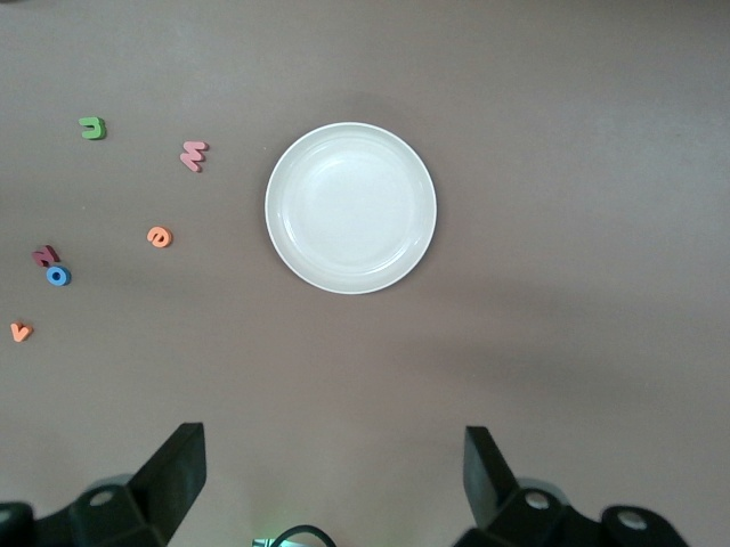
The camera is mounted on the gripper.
Input: Tell me the distance between the camera and point (83,81). Use centimetres. Round it. Digits only.
Output: 51
Input: If I'm looking through this camera, how far away is point (245,222)? Use centimetres. Round it. Digits only.
Output: 54
Input: Tell me: point (280,506) or point (683,267), which is nearer the camera?
Output: point (683,267)
Input: How far does point (429,210) lie from the point of view of this shot? Use centimetres. Round it. Digits only.
Output: 51
Input: Say whether point (407,484) is located less than 100 centimetres from the camera that shot this. Yes or no?
Output: yes
Input: Point (245,222) and point (236,381): distance? Use centimetres. Round it. Digits only.
Output: 22
